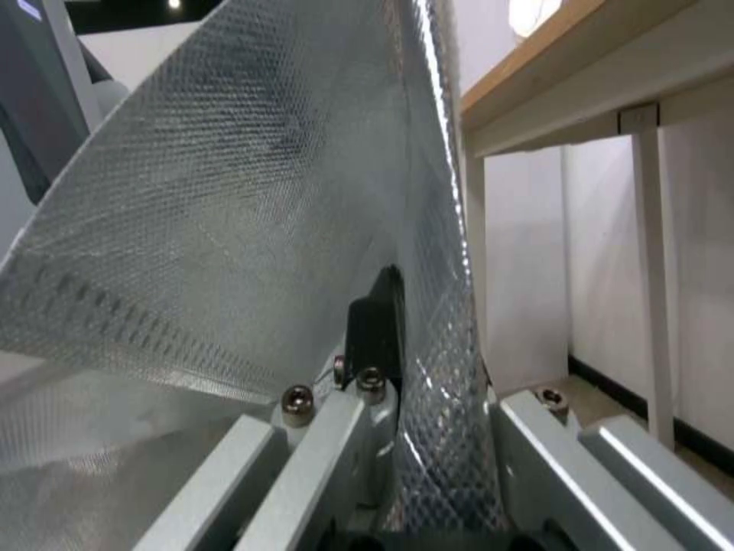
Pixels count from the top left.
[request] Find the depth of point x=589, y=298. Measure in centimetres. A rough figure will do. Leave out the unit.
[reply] 132
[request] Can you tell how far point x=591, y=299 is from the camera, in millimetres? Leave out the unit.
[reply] 1312
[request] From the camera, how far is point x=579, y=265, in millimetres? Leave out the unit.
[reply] 1352
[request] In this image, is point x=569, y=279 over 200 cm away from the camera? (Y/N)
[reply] N
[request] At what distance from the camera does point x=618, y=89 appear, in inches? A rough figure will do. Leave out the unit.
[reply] 16
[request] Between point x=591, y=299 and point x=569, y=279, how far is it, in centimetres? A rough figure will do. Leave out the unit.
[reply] 11
